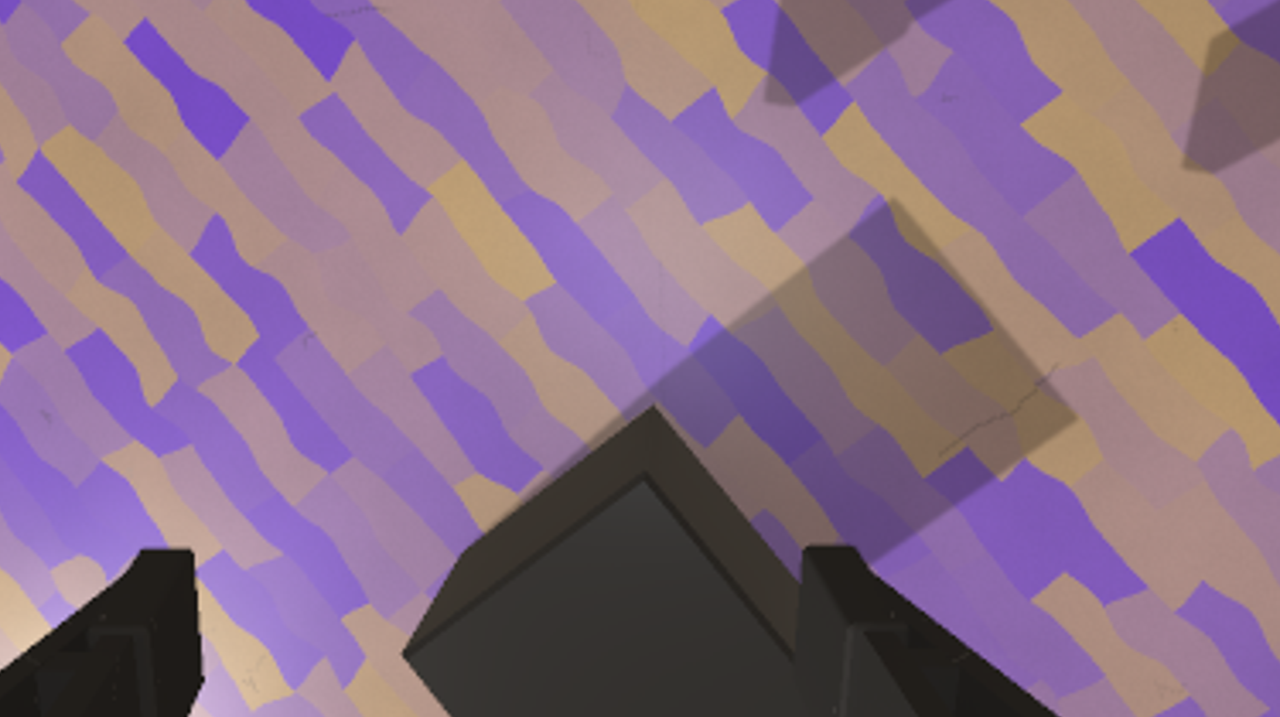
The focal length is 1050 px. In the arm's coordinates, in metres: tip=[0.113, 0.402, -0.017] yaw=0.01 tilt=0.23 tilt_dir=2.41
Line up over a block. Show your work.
Block: at (622, 657)
Where the gripper would land: (570, 445)
Gap right in the image ≈ 0.013 m
Gap up in the image ≈ -0.020 m
Image right, in the arm's axes = (cos(yaw), sin(yaw)) = (cos(0.01), sin(0.01)) = (1.000, 0.010)
Image up, in the arm's axes = (-sin(yaw), cos(yaw)) = (-0.010, 1.000)
Move = gap right × image right + gap up × image up = 0.013 × (1.000, 0.010) + (-0.020) × (-0.010, 1.000) = (0.013, -0.020) m
Goal = tip + move = (0.113, 0.402) + (0.013, -0.020) = (0.126, 0.382) m
Length of the move = √(0.013² + (-0.020)²) = 0.024 m
Lined up before the move (within 0.02 m)? 0.024 ≥ 0.02, so no
